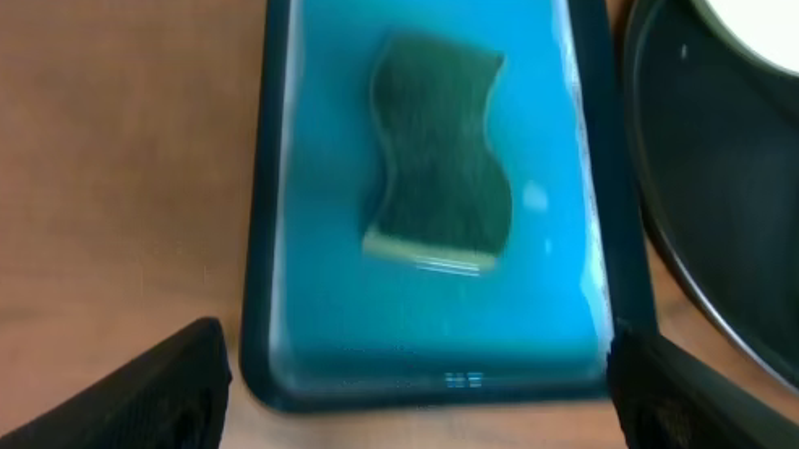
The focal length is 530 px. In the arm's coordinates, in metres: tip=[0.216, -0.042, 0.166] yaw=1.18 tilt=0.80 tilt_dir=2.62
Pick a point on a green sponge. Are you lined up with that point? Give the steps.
Green sponge: pixel (440, 226)
Where the gripper would land if lowered vertically: (368, 346)
Gap right in the image ≈ 0.031 m
Gap up in the image ≈ 0.056 m
Image right, in the arm's axes = (cos(yaw), sin(yaw)) = (cos(1.18), sin(1.18)) = (0.381, 0.925)
Image up, in the arm's axes = (-sin(yaw), cos(yaw)) = (-0.925, 0.381)
Move = gap right · image right + gap up · image up = 0.031 · (0.381, 0.925) + 0.056 · (-0.925, 0.381) = (-0.040, 0.050) m
New position = tip + move = (0.216, -0.042) + (-0.040, 0.050) = (0.176, 0.008) m
Distance to move = √((-0.040)² + 0.050²) = 0.064 m
Lined up (within 0.02 m)? 0.064 ≥ 0.02, so no
